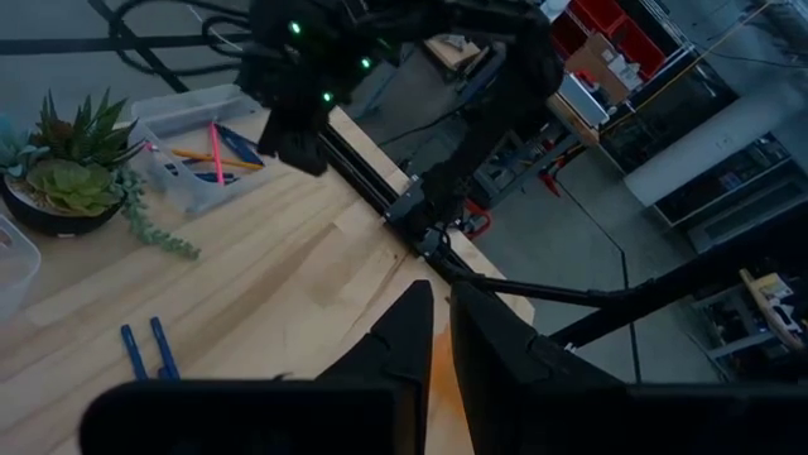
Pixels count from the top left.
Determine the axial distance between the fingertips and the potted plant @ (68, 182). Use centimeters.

roughly 28.3cm

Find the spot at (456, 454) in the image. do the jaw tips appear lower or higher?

higher

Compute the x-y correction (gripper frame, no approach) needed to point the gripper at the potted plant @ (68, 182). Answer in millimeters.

336mm to the left, 33mm down

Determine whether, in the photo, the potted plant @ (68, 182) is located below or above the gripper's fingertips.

above

